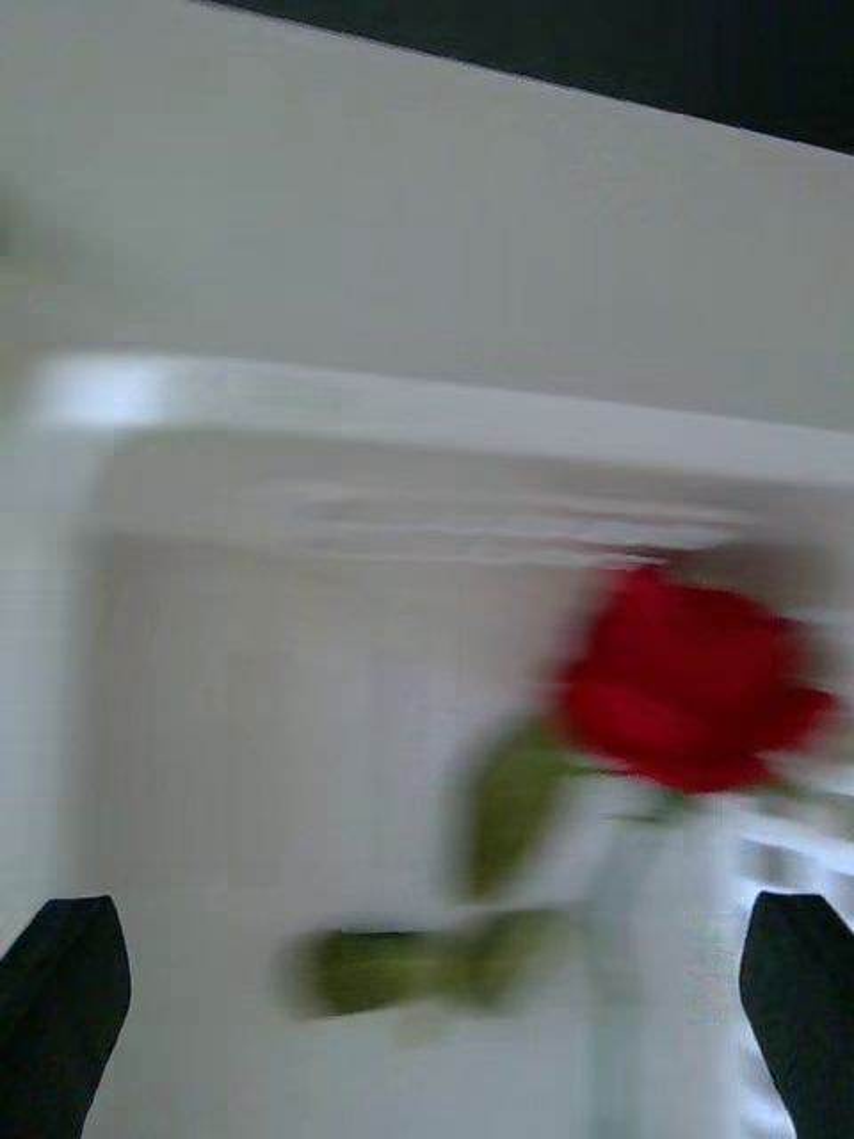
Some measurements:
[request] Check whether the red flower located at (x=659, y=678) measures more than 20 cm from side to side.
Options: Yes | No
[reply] No
